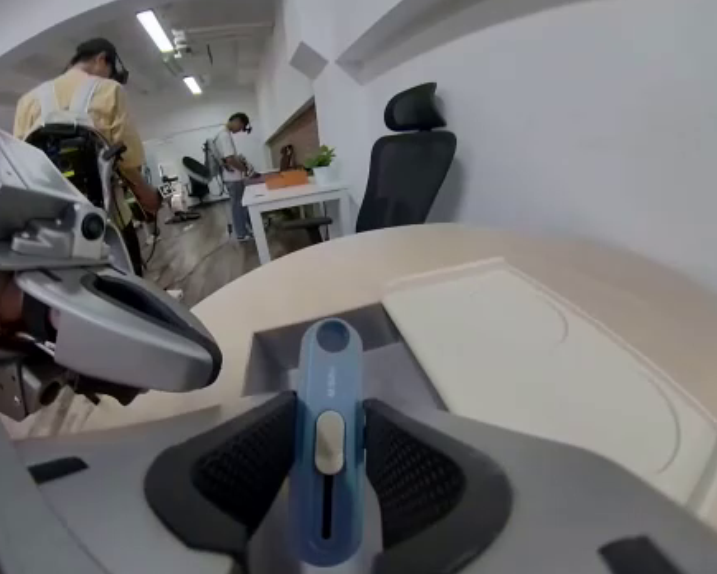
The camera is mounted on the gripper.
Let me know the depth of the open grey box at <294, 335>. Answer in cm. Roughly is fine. 21 cm or so.
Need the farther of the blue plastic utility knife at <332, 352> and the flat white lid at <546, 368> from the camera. Farther: the flat white lid
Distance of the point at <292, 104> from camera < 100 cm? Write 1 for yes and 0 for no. 0
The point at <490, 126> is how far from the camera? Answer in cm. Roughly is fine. It's 66 cm away.
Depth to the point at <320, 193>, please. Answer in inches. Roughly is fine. Roughly 56 in from the viewpoint.
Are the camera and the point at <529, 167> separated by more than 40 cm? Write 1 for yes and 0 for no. 1
